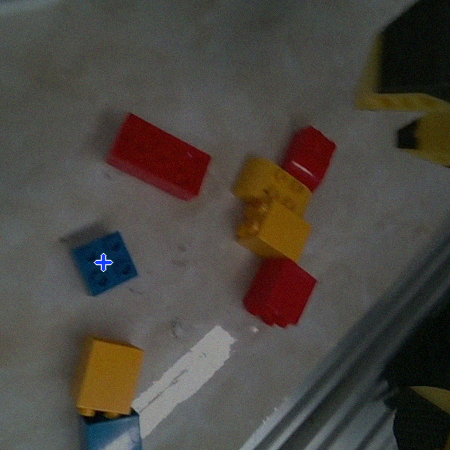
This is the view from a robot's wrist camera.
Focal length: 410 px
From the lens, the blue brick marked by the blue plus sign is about 25 centimetres away.
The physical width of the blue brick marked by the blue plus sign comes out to 3 centimetres.
